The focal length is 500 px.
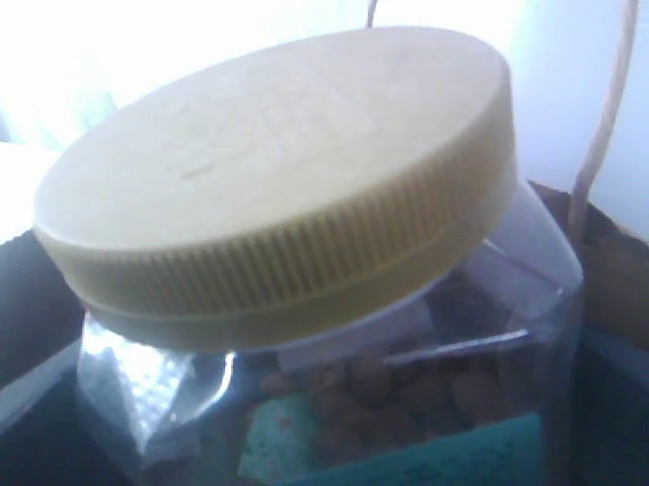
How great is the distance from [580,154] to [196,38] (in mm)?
477

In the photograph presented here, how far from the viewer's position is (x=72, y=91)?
33.47 inches

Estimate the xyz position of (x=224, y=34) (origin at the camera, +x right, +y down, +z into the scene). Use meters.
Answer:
(-0.124, -0.232, 0.625)

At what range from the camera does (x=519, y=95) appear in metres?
0.483

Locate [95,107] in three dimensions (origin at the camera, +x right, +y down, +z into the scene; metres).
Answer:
(-0.385, -0.192, 0.850)

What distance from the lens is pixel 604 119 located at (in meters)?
0.466

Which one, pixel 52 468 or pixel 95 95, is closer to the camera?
pixel 52 468

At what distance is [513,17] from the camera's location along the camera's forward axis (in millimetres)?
442

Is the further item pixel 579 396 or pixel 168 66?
pixel 168 66

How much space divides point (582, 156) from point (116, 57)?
641 millimetres

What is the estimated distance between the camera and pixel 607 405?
9.0cm

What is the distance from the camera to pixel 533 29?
441 millimetres

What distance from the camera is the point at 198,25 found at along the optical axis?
2.082ft

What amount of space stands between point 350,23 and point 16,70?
66.7 cm

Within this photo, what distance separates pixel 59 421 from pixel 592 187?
1.769 feet

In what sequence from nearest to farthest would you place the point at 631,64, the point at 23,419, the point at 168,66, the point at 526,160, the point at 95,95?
the point at 23,419
the point at 631,64
the point at 526,160
the point at 168,66
the point at 95,95

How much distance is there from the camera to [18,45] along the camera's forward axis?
2.738 feet

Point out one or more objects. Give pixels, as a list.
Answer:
- teal label (426, 451)
